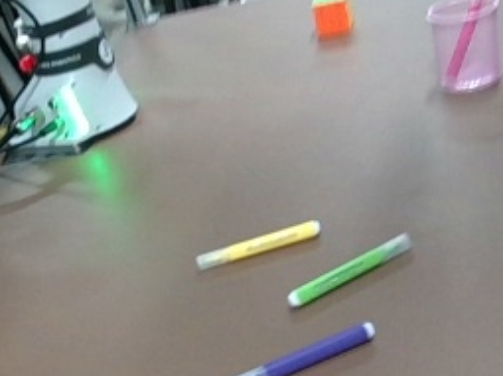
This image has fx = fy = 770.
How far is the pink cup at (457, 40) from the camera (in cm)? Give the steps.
True size: about 7.6 cm
Endpoints: (434, 44), (497, 34)
Apparent size = sqrt((497 - 434)^2 + (44 - 34)^2) = 64 px
Distance = focal length * true size / apparent size = 770 * 7.6 / 64 = 91.4 cm
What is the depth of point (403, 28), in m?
1.275
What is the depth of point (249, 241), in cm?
81.1
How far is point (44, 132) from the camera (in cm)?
122.8
